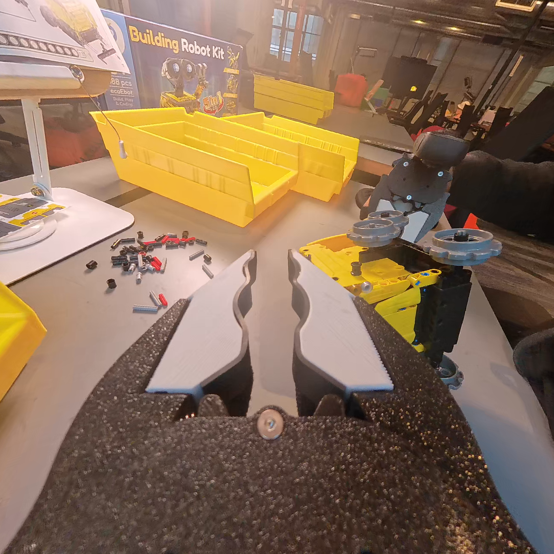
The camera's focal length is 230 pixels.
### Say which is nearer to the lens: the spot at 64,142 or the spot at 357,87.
spot at 64,142

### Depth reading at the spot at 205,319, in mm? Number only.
85

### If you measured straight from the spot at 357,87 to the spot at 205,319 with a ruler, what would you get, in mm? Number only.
3742

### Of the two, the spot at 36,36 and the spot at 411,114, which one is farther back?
spot at 411,114

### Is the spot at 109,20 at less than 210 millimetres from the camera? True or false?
false

